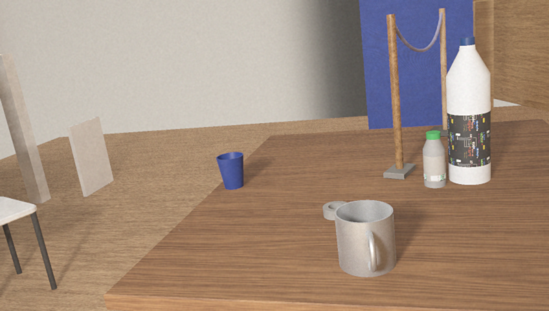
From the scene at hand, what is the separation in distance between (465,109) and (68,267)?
7.932 ft

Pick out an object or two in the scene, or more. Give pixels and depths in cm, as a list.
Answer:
- bottle (434,161): 102.7 cm
- cup (232,170): 118.4 cm
- mug (366,238): 71.4 cm

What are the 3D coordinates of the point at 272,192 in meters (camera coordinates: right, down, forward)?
(-0.004, 0.089, 1.151)

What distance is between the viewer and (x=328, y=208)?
959mm

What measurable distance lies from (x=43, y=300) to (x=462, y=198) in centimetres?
217.6

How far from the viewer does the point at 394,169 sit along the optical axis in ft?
3.779

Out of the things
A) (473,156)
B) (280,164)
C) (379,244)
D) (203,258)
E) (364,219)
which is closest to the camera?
(379,244)

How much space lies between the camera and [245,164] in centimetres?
140.5

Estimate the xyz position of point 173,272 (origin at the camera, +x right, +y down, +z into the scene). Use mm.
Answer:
(-176, 203, 826)

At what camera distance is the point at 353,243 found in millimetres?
723

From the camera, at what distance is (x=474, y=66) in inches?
38.44

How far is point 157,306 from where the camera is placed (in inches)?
29.93

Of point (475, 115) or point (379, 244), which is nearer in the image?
point (379, 244)

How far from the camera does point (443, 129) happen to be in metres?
1.446

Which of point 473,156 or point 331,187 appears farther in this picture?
point 331,187

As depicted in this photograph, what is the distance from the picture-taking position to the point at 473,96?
38.67 inches

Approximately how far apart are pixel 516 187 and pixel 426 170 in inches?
7.11

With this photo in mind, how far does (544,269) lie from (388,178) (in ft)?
1.565
